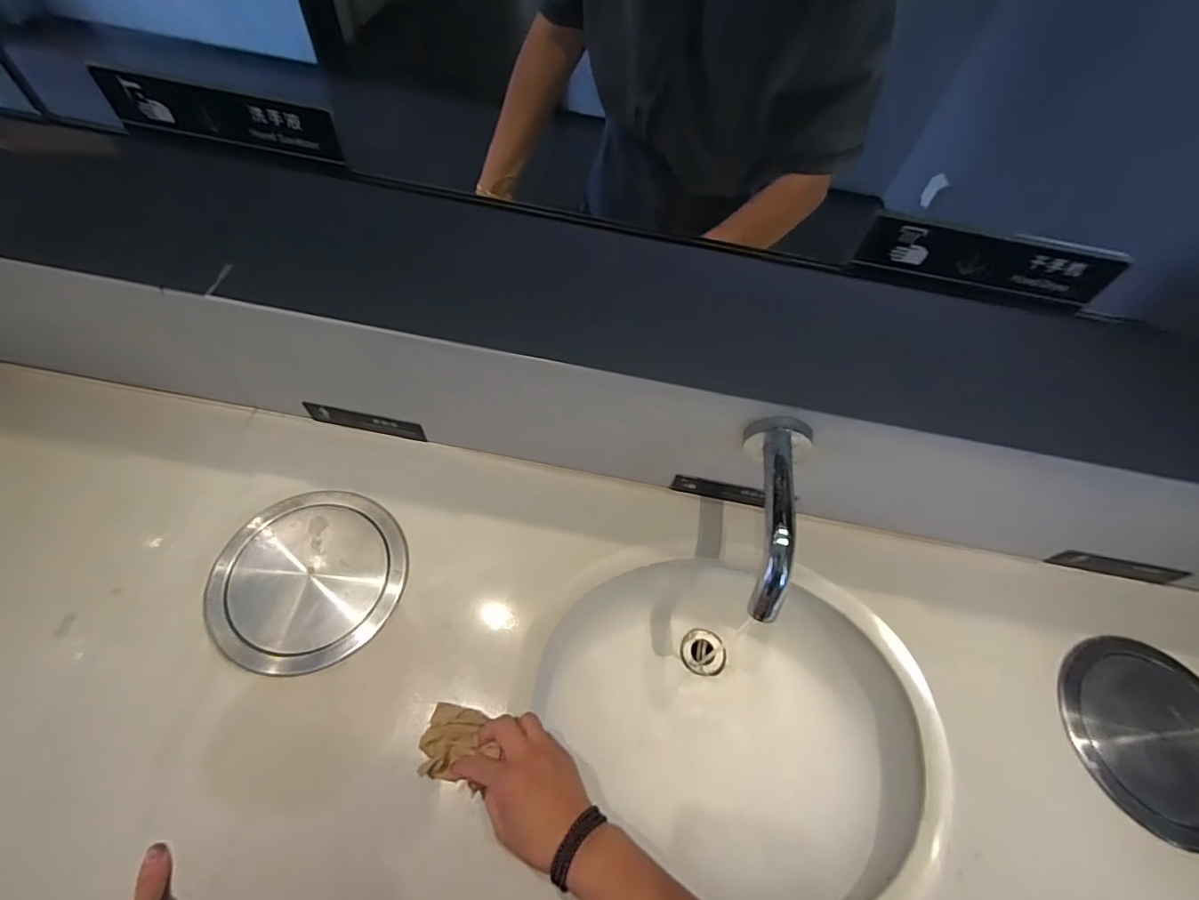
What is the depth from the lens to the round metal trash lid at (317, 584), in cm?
57.0
